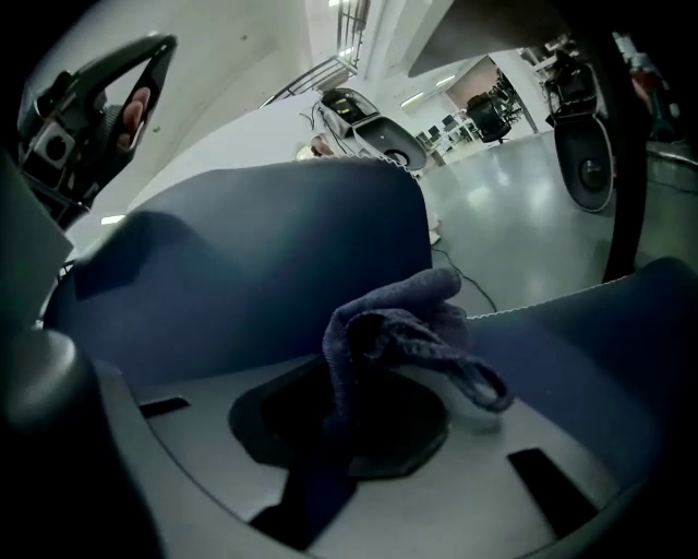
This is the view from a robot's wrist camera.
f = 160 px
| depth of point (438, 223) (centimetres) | 150 |
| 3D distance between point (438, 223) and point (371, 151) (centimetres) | 106 |
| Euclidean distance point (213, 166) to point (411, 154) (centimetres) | 221 |
